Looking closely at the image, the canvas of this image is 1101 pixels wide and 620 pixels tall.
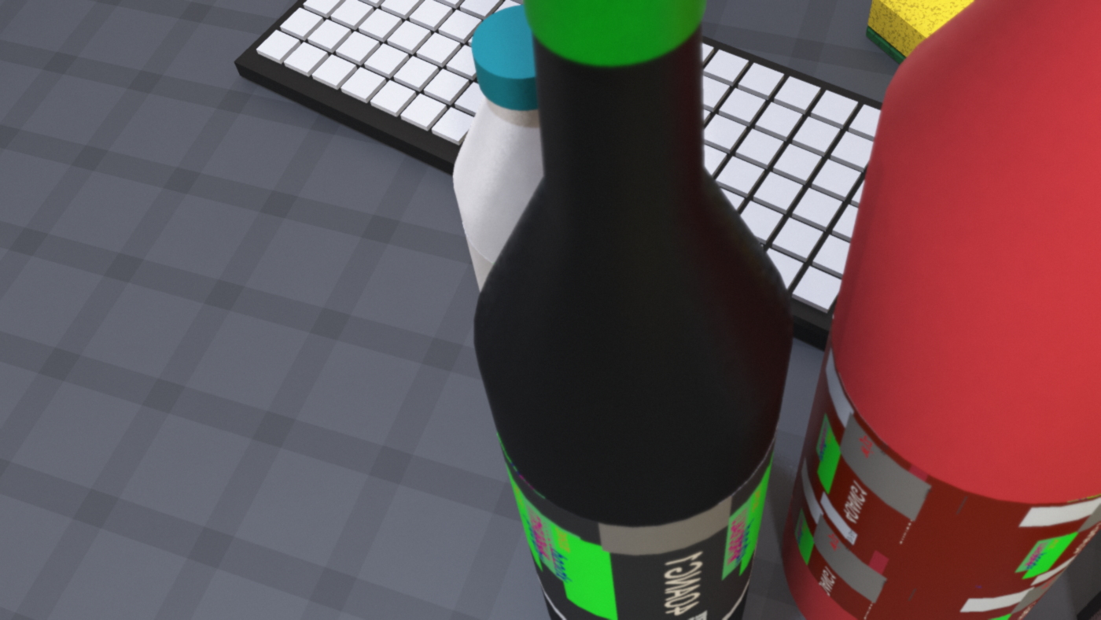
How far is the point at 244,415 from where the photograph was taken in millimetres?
476

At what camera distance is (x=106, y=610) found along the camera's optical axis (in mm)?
434

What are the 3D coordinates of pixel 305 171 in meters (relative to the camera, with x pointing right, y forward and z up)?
(-0.121, 0.549, 0.068)

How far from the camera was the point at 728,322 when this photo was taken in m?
0.233

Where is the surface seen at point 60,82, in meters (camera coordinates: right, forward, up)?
(-0.264, 0.599, 0.123)

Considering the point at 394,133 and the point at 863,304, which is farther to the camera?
the point at 394,133

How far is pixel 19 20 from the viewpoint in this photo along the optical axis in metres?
0.629

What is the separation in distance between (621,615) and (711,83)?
288mm

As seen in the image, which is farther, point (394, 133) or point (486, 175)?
point (394, 133)

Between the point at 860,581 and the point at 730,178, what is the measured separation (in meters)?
0.213

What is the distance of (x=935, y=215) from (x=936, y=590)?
5.97 inches

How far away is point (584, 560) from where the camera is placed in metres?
0.303

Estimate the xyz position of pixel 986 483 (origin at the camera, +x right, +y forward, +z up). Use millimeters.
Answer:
(102, 261, -41)

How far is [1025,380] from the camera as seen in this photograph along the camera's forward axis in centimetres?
22.2

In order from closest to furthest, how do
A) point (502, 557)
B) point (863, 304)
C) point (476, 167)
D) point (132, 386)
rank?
point (863, 304)
point (476, 167)
point (502, 557)
point (132, 386)

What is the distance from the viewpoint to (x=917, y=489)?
0.915 feet

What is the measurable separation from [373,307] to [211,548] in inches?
4.90

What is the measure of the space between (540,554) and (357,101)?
0.974 ft

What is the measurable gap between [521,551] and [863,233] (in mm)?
230

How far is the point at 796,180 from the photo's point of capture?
500 millimetres

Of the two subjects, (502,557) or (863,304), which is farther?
(502,557)

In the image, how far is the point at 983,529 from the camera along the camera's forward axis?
280 millimetres

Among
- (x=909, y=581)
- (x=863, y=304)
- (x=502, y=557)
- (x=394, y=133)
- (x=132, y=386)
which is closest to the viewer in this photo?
(x=863, y=304)
